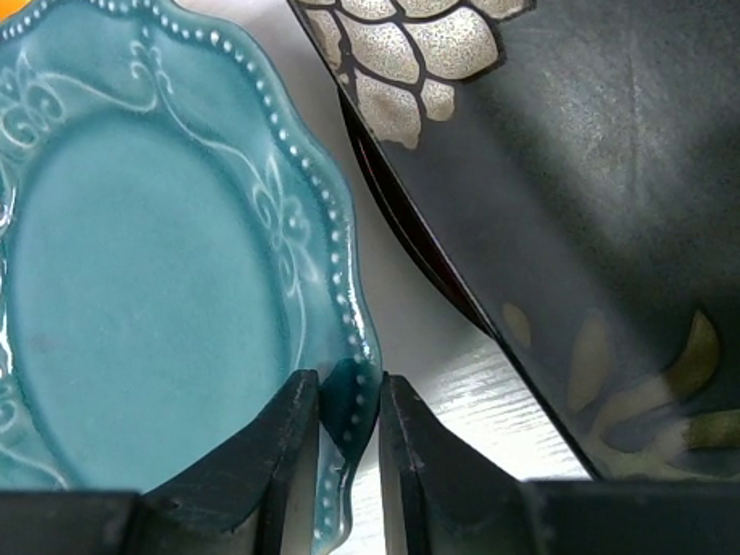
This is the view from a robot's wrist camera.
| distance from camera to the teal plate located at <129, 286> (millimeters) | 196 |
| the spot at pixel <684, 296> camera distance (millimeters) | 145 |
| the spot at pixel <629, 444> range from camera (millimeters) | 146 |
| measured depth of the spot at pixel <455, 421> (millimeters) | 198 |
| the spot at pixel <500, 221> z-depth (millimeters) | 156 |
| d_depth(the spot at pixel <208, 365>, the spot at pixel <565, 157>) (millimeters) | 31 |
| the spot at pixel <548, 126> z distance from camera (millimeters) | 154 |
